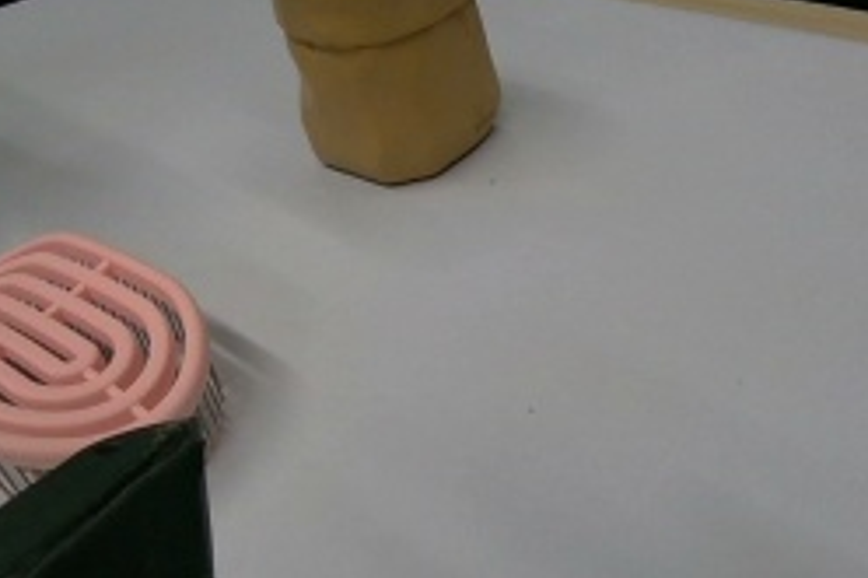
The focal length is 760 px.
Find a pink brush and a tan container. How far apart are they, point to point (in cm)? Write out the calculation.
Pink brush: at (33, 355), depth ≈ 20.2 cm
Tan container: at (386, 43), depth ≈ 26.9 cm
Gap in the image plane ≈ 14.2 cm
Depth gap = 26.9 - 20.2 = 6.7 cm
Total distance = √(gap in the image plane² + depth gap²) = √(14.2² + 6.7²) = 15.7 cm
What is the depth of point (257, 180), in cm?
32.6
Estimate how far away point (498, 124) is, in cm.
34.0
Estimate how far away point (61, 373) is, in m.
0.198
